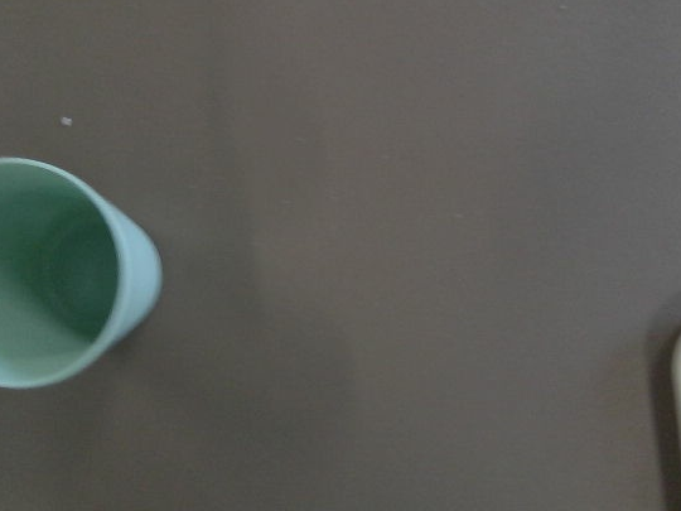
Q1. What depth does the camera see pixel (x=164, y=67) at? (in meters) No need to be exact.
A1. 0.27

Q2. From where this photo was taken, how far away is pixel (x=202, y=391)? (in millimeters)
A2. 269

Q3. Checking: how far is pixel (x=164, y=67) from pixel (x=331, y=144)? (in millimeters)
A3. 86

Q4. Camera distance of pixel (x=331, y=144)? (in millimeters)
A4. 275

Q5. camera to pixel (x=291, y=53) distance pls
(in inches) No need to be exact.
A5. 11

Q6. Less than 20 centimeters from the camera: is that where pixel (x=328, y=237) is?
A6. No.

